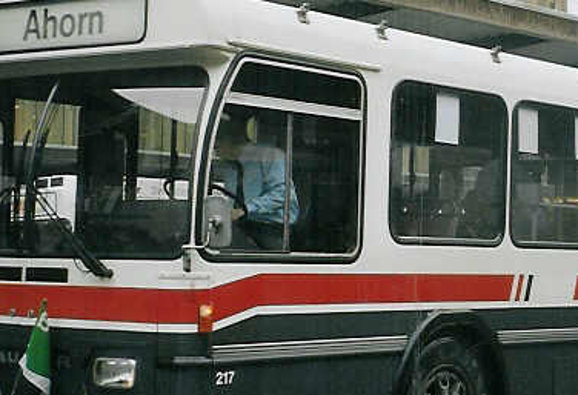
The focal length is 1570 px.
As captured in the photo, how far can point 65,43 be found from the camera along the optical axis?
898cm

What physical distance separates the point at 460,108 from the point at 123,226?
2.74 meters

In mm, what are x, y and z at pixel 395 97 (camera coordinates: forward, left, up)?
(9778, -669, 626)

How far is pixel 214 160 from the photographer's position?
27.8 feet

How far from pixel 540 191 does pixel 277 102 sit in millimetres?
2899

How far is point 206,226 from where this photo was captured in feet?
27.7

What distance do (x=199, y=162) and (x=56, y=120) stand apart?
45.4 inches

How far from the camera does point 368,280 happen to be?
9489 millimetres

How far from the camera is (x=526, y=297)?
10868mm

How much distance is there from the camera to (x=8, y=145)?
9.24 metres

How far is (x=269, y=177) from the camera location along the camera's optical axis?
8.84 m

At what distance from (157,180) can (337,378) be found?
1671mm

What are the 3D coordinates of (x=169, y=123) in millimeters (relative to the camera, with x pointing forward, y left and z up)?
(8589, 650, 404)

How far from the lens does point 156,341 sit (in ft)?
27.5

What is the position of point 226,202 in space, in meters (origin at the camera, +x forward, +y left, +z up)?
(8.55, 0.34, -0.02)

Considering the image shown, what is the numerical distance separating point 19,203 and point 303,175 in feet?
5.41

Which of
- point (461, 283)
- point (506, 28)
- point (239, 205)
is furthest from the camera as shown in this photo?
point (506, 28)

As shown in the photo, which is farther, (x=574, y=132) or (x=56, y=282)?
(x=574, y=132)

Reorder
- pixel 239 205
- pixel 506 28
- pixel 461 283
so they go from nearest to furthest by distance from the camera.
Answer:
pixel 239 205 < pixel 461 283 < pixel 506 28

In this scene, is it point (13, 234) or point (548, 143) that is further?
point (548, 143)

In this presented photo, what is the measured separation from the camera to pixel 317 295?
9122 mm

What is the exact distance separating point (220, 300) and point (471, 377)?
256 cm

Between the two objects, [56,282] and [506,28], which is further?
[506,28]
